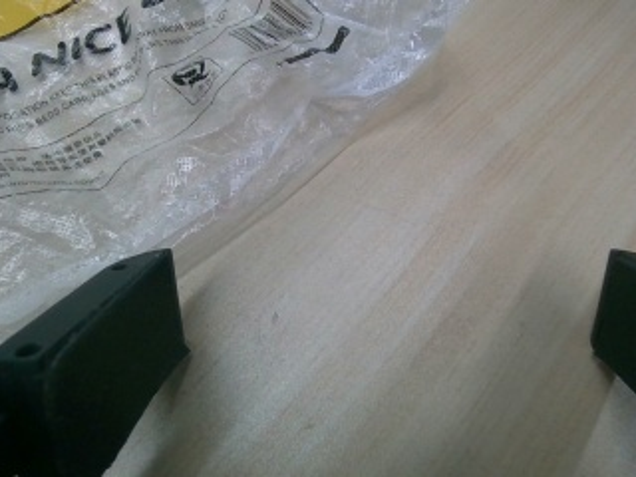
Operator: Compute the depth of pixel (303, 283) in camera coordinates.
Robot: 104 mm.
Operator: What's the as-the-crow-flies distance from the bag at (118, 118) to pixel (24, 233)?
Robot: 42 mm.
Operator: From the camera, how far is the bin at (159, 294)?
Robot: I can't find the bin in this picture.
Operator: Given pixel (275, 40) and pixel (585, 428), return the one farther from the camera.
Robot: Pixel (275, 40).
